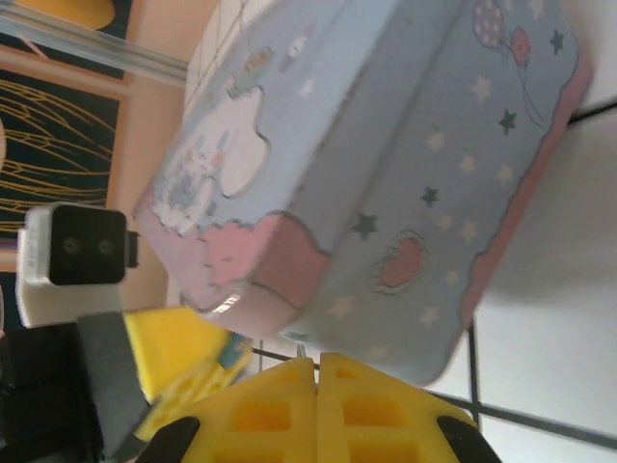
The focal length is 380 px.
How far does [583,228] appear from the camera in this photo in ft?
0.40

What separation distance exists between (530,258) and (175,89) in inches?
32.62

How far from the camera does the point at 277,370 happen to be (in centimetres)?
8.1

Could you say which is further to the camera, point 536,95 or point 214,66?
point 214,66

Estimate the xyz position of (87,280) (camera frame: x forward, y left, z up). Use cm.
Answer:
(19.3, 11.3, -2.3)

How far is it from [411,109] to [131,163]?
760 millimetres

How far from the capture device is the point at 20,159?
652 mm

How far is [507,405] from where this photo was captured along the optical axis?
13.5 centimetres

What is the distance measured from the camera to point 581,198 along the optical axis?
0.400 feet

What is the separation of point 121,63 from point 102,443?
2.566 ft

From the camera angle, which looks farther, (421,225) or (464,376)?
(464,376)

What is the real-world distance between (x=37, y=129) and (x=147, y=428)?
2.365ft

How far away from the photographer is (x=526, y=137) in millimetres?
109

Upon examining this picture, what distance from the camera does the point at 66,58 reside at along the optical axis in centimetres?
71.1

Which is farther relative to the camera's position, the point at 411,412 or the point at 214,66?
the point at 214,66

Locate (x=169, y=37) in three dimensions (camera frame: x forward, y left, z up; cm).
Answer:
(72.0, 26.5, 37.8)

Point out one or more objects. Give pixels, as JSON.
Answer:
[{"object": "key", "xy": [299, 351]}, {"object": "cartoon tin", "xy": [386, 145]}]

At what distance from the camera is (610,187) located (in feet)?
0.38
